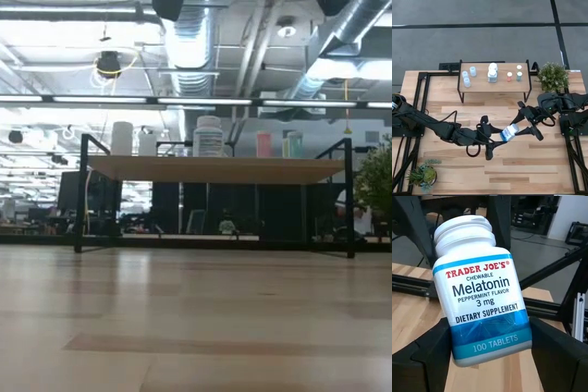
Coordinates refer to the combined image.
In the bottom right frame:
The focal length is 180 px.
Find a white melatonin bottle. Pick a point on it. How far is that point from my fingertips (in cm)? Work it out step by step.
Where the fingertips would meet: pixel (488, 327), depth ~ 11.0 cm
White melatonin bottle: pixel (478, 291), depth ~ 9.7 cm
Forward = object depth - fingertip depth = 9.7 - 11.0 = -1.3 cm
Right of the fingertips ~ -0.6 cm
Down from the fingertips ~ -2.1 cm
Straight-line distance = sqrt(forward**2 + right**2 + down**2) = sqrt((-1.3)**2 + (-0.6)**2 + (-2.1)**2) = 2.5 cm
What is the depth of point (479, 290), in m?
0.097
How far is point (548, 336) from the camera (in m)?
0.080
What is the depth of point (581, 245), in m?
0.458
